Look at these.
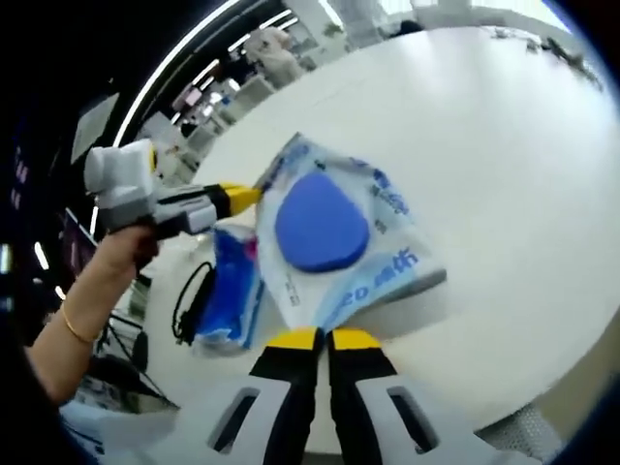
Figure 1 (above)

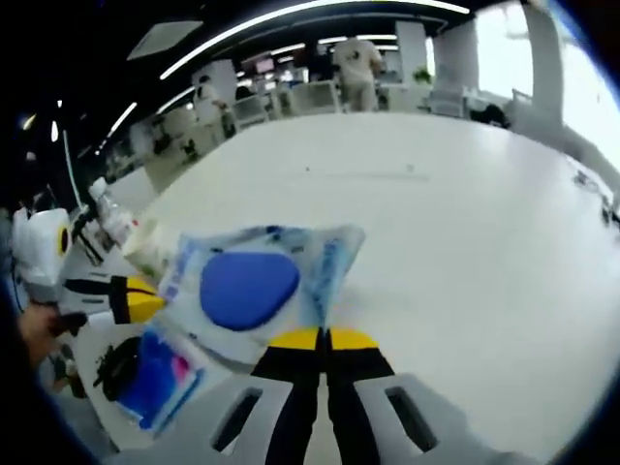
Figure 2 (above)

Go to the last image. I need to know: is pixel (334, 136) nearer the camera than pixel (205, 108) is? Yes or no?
yes

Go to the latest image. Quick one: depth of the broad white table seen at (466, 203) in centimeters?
25.0 centimetres

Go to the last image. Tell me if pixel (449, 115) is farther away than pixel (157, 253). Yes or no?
yes

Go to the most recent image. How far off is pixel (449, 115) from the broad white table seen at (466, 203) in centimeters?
298.5 centimetres

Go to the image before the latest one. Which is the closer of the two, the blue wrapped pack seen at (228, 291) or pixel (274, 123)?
the blue wrapped pack seen at (228, 291)

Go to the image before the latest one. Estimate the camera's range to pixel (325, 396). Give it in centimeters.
11.6 centimetres

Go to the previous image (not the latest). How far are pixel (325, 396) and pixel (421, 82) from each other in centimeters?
45.1 centimetres

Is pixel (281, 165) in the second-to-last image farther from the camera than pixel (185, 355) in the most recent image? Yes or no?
yes

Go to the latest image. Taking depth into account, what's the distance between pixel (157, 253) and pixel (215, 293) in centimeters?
11.2 centimetres

